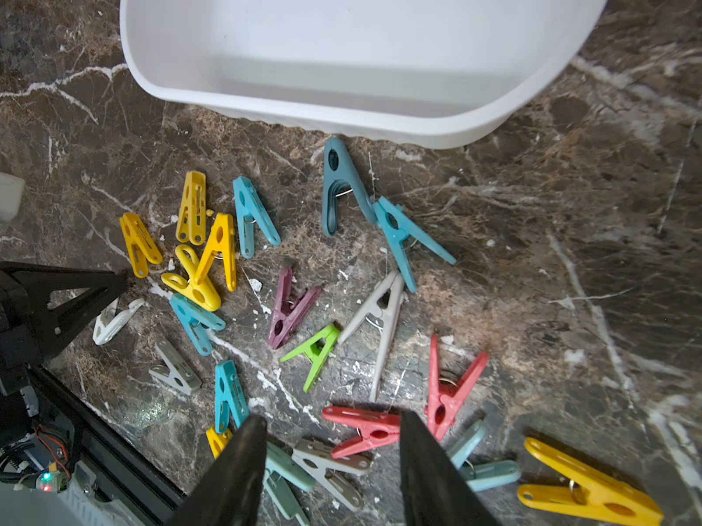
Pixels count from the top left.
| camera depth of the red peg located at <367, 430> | 19 centimetres |
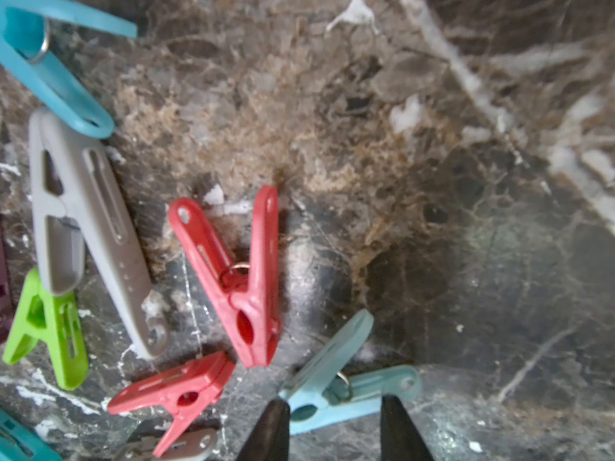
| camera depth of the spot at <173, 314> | 12 centimetres |
